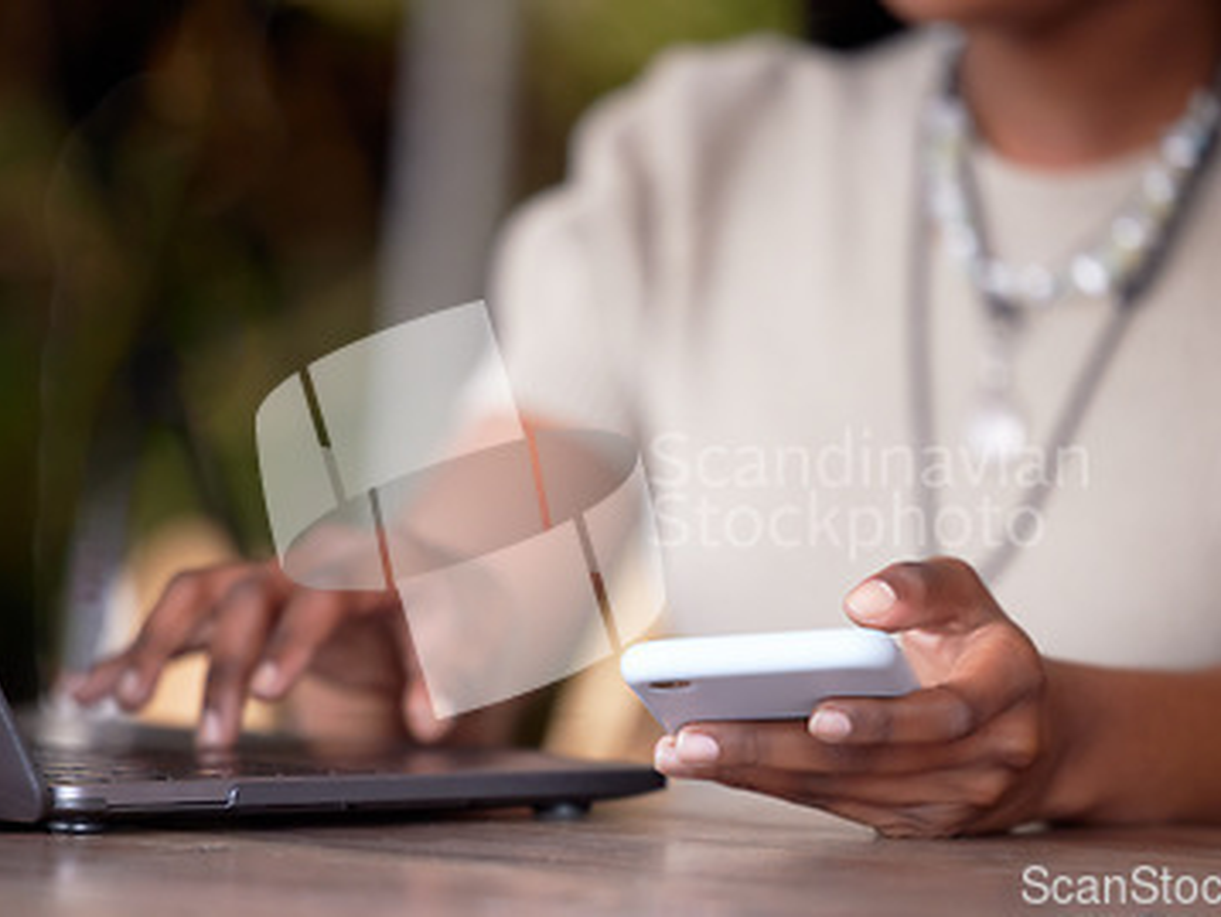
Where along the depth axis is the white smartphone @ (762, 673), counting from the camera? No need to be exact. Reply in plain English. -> It's about 83 centimeters away.
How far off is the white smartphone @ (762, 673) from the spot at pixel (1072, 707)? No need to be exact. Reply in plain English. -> Estimated: 19 centimeters.
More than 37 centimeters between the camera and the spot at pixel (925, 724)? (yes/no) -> Yes.
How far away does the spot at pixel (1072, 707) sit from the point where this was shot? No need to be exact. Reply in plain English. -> Looks like 97 centimeters.
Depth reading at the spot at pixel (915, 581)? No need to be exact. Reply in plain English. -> It's roughly 86 centimeters from the lens.
